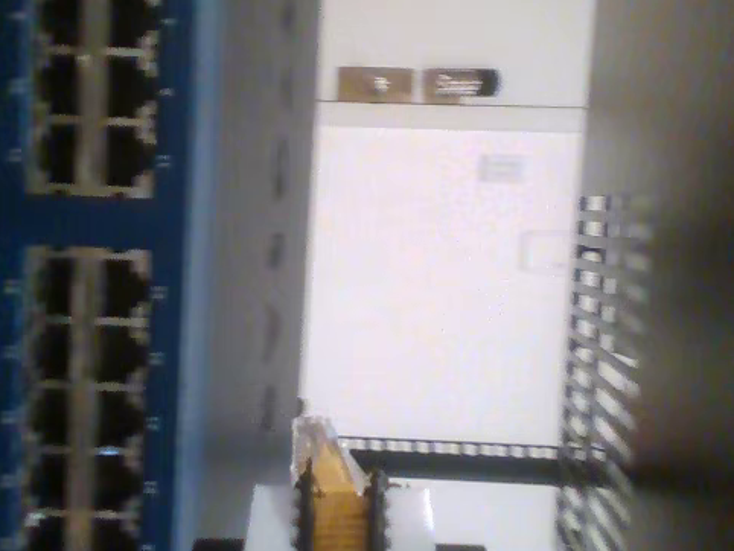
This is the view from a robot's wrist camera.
Which one is more in the foreground, the spot at pixel (x=163, y=483) or the spot at pixel (x=422, y=8)? -> the spot at pixel (x=163, y=483)
Please estimate how far the blue switch at (x=79, y=324) lies from the spot at pixel (x=52, y=184). A rough figure will do. -> 30 mm
Depth to the blue switch at (x=79, y=324), please. A rough figure will do. -> 197 mm
Let me know the depth of the spot at pixel (x=667, y=245). A rough figure will do. -> 376 mm
Does the spot at pixel (x=457, y=34) or the spot at pixel (x=52, y=184) sit farther from the camera? -> the spot at pixel (x=457, y=34)
